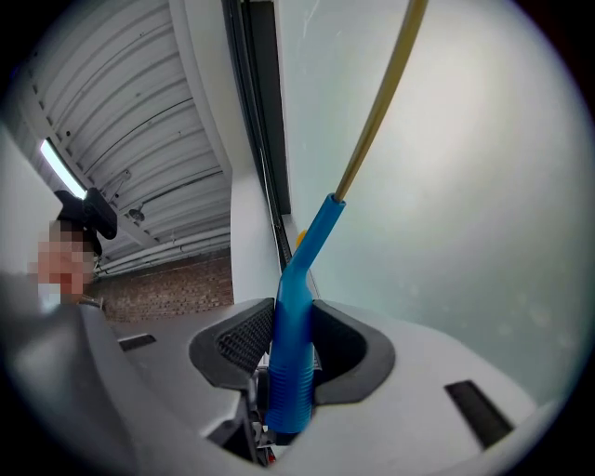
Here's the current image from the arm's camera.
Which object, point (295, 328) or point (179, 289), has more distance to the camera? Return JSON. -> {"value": "point (179, 289)"}
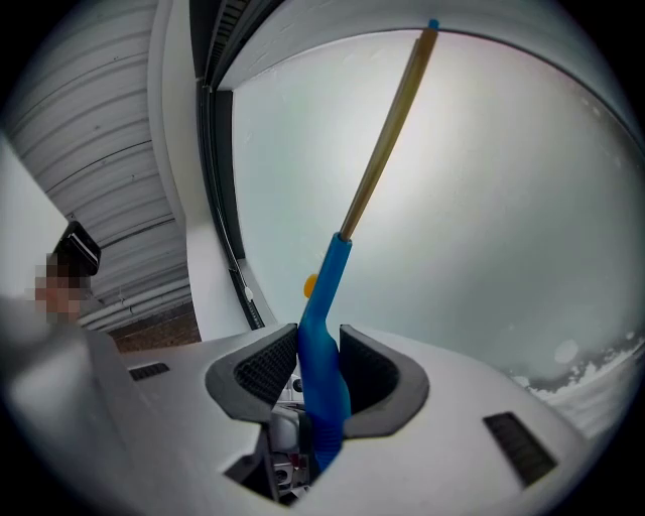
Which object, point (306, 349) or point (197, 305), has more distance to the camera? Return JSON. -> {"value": "point (197, 305)"}
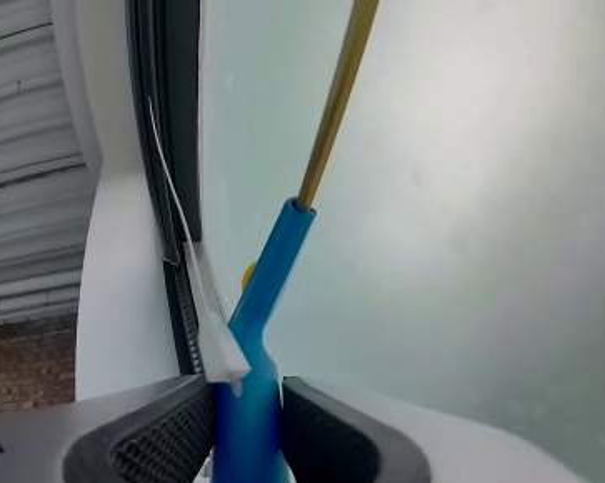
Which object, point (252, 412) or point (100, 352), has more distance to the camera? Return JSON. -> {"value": "point (100, 352)"}
